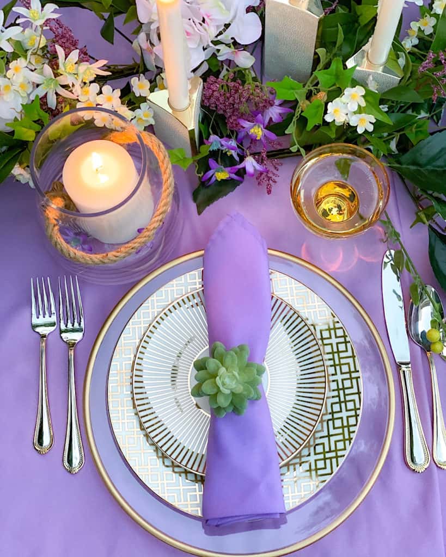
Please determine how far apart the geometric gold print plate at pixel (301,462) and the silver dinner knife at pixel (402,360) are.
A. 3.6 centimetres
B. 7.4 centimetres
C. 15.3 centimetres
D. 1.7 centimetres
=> C
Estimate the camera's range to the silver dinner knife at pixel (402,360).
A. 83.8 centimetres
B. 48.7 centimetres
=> A
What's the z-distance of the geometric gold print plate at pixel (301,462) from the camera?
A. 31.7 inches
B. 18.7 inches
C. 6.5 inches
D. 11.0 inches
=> A
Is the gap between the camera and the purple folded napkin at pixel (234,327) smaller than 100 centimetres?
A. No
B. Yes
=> B
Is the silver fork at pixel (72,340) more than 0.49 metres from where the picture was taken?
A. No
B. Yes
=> B
